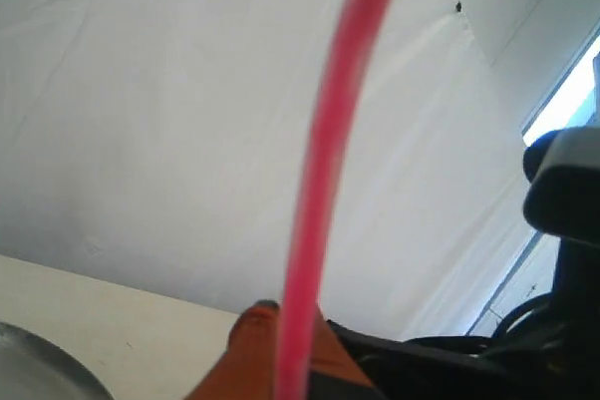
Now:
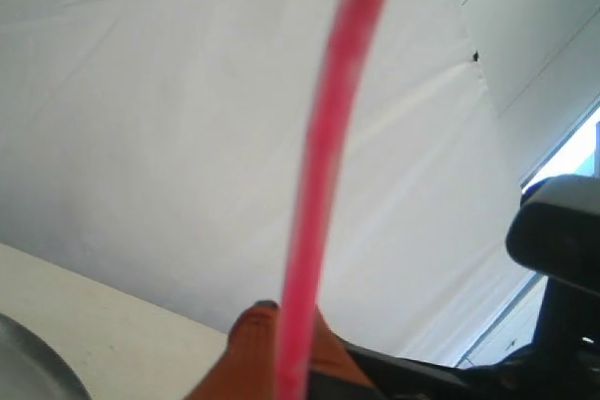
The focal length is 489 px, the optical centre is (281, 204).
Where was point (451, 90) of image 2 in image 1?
[439, 44]
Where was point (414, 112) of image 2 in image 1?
[403, 71]
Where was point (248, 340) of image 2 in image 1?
on the gripper
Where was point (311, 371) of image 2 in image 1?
on the gripper
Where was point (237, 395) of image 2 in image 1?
on the gripper
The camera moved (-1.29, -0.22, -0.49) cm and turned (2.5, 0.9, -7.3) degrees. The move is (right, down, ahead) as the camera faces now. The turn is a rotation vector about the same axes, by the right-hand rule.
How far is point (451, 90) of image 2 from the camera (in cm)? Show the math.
Match in image 1: (439, 44)
Lens distortion: small
Without the rotation = (439, 44) rotated by (-2.5, -0.9, 7.3) degrees = (446, 88)
Disparity in x = 446 - 451 = -5 px, too small to triangulate
Depth by eye: about 92.2 cm
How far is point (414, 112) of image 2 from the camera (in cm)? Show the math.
Match in image 1: (403, 71)
Lens distortion: small
Without the rotation = (403, 71) rotated by (-2.5, -0.9, 7.3) degrees = (408, 110)
Disparity in x = 408 - 414 = -6 px, too small to triangulate
Depth by eye: about 89.2 cm
